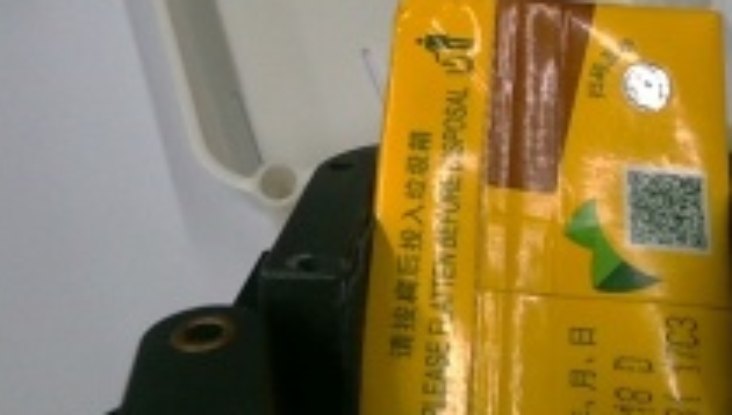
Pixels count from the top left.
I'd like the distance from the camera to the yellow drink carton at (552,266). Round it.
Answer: 8 cm
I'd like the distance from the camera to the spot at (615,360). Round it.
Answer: 8 cm
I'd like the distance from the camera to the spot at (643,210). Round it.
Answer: 8 cm
